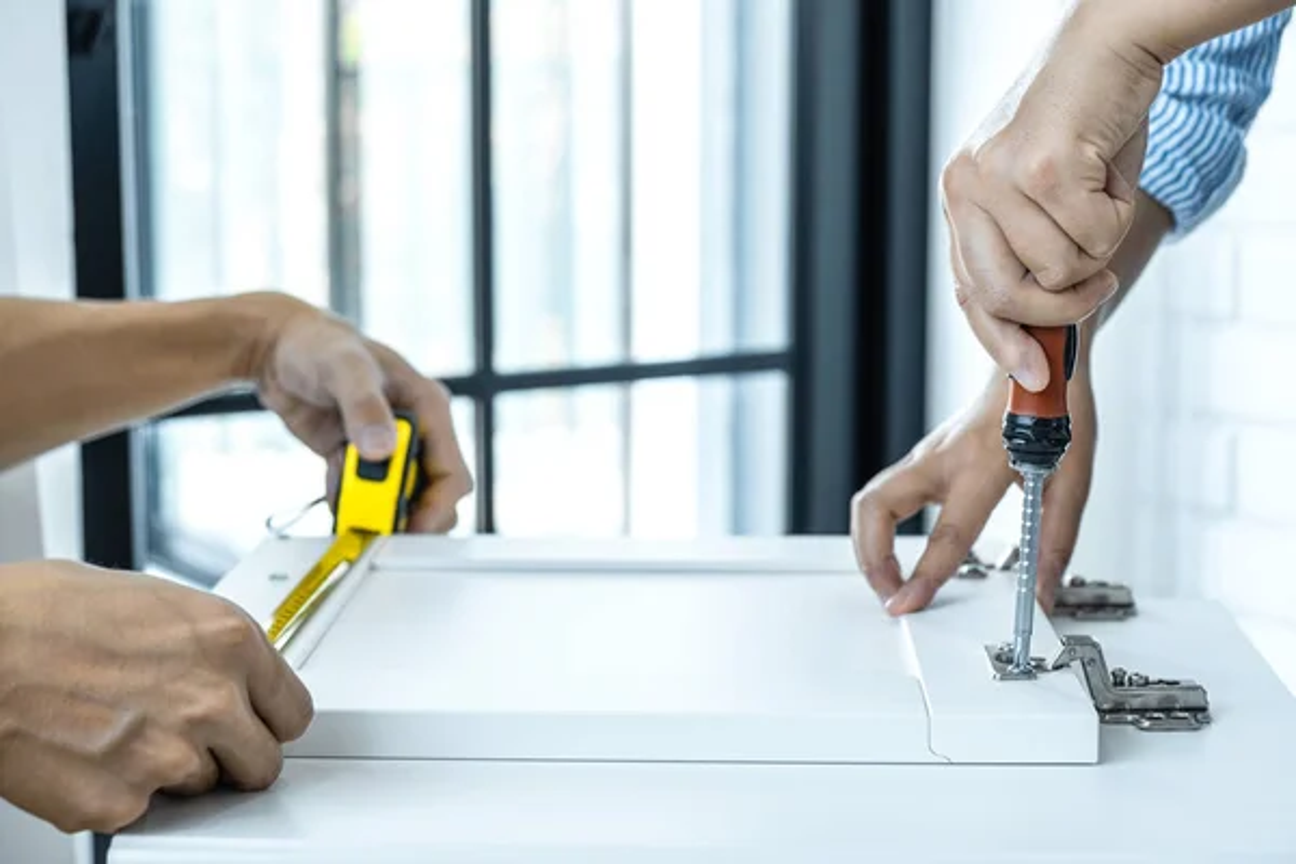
what depth is the screwdriver at (1037, 463) at
I need it in m. Format: JSON
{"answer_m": 1.41}

Could you work out the distance between the white furniture part at (653, 659) and the spot at pixel (979, 199)? I need it in m. Format: JSON
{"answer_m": 0.28}

Camera-to-cabinet hinge plate at (1119, 687) range? I need it in m. Format: JSON
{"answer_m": 1.43}

camera to the white furniture part at (653, 659) distance pls
I need it in m. Format: JSON
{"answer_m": 1.45}

